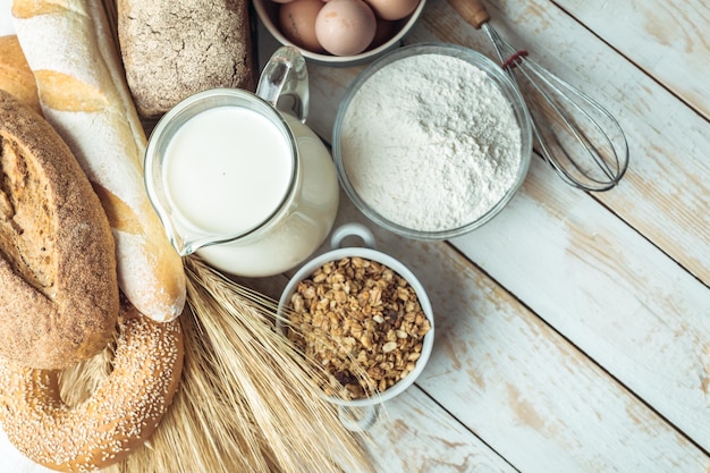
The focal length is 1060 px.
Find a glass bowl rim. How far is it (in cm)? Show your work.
Location: (499, 83)
Edge pixels: (361, 210), (501, 69)
Span in pixels = sqrt((501 - 361)^2 + (210 - 69)^2) = 199 px
Actual span: about 15.5 cm
Distance = focal length * actual span / span in pixels = 1060 * 15.5 / 199 = 82.6 cm
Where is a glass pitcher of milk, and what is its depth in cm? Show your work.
Location: (245, 174)
Edge pixels: (236, 273), (279, 49)
Span in pixels = sqrt((279 - 236)^2 + (273 - 49)^2) = 228 px
Actual span: about 15.7 cm
Distance = focal length * actual span / span in pixels = 1060 * 15.7 / 228 = 73.0 cm
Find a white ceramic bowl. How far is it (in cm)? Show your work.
Location: (399, 271)
Edge pixels: (343, 226), (386, 398)
Span in pixels = sqrt((386 - 343)^2 + (398 - 226)^2) = 177 px
Actual span: about 13.8 cm
Distance = focal length * actual span / span in pixels = 1060 * 13.8 / 177 = 82.6 cm
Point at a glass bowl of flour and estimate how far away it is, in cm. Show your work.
Location: (432, 141)
Edge pixels: (341, 184), (521, 98)
Span in pixels = sqrt((521 - 341)^2 + (184 - 98)^2) = 199 px
Actual span: about 15.3 cm
Distance = focal length * actual span / span in pixels = 1060 * 15.3 / 199 = 81.5 cm
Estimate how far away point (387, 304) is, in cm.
81.6
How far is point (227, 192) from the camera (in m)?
0.718
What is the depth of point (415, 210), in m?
0.816
